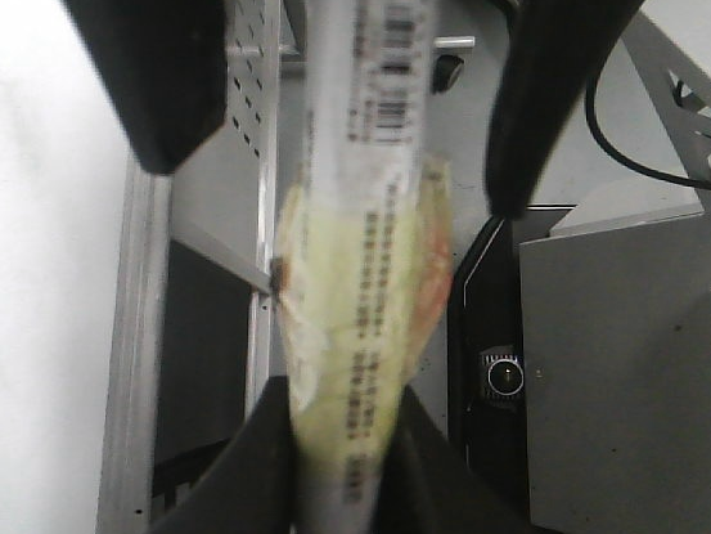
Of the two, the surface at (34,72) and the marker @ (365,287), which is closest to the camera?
the marker @ (365,287)

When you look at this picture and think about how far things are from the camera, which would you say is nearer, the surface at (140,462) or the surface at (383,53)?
the surface at (383,53)

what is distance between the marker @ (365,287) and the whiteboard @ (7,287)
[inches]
around 7.5 inches

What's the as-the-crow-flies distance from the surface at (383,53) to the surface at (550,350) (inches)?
around 29.6 inches

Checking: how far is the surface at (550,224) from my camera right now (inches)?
around 38.0 inches

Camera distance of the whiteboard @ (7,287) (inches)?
around 8.9 inches

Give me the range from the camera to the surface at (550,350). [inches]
around 30.5 inches

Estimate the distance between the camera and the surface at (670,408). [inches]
around 22.0 inches

